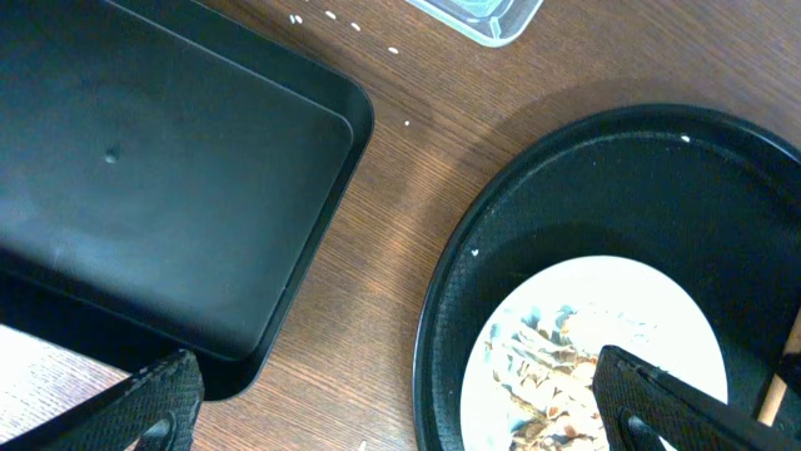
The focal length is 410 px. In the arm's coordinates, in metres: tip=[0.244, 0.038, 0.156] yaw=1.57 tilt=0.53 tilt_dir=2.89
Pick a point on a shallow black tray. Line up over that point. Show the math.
Shallow black tray: pixel (152, 188)
Spot straight below the gripper: (361, 293)
Offset right in the image ≈ -0.126 m
Offset up in the image ≈ 0.063 m
Image right, in the arm's axes = (cos(yaw), sin(yaw)) = (cos(1.57), sin(1.57)) = (0.001, 1.000)
Image up, in the arm's axes = (-sin(yaw), cos(yaw)) = (-1.000, 0.001)
Move = offset right × image right + offset up × image up = -0.126 × (0.001, 1.000) + 0.063 × (-1.000, 0.001) = (-0.063, -0.126) m
Goal = tip + move = (0.244, 0.038) + (-0.063, -0.126) = (0.181, -0.088) m
Length of the move = √((-0.063)² + (-0.126)²) = 0.141 m
Lined up already (within 0.02 m)? 0.141 ≥ 0.02, so no
